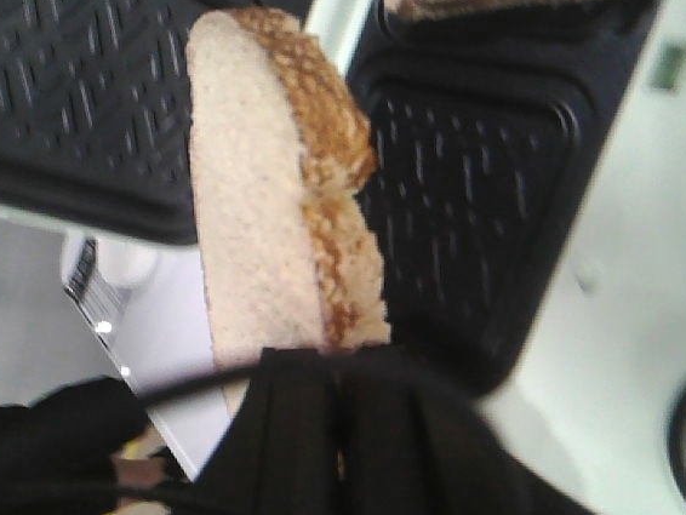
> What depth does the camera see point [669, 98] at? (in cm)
18.6 cm
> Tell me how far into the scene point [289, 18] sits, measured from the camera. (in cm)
13.4 cm
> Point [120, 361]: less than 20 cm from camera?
No
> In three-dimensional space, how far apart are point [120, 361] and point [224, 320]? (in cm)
41.3 cm
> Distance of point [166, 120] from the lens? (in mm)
269 mm
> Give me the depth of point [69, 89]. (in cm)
24.5 cm
